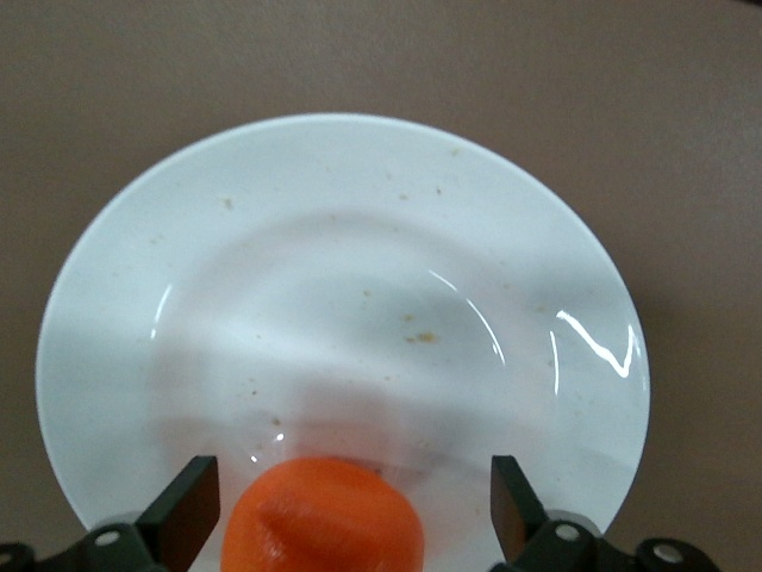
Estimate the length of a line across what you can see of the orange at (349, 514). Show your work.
Actual span ≈ 7.5 cm
Edges: (231, 514), (417, 514)
Apparent span = 417 − 231 = 186 px
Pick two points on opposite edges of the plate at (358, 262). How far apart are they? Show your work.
Actual span ≈ 23.2 cm
Edges: (39, 343), (643, 343)
Apparent span = 643 − 39 = 604 px
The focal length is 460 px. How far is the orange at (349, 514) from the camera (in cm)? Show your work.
Depth = focal length × actual span / apparent span = 460 × 7.5 / 186 = 18.5 cm
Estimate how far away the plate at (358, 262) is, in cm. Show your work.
Depth = focal length × actual span / apparent span = 460 × 23.2 / 604 = 17.7 cm
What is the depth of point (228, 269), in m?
0.18
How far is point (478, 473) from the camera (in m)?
0.21
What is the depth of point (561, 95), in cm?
17.5
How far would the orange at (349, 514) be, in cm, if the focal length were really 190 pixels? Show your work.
Depth = focal length × actual span / apparent span = 190 × 7.5 / 186 = 7.7 cm
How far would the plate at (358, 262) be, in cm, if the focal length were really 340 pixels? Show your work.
Depth = focal length × actual span / apparent span = 340 × 23.2 / 604 = 13.1 cm
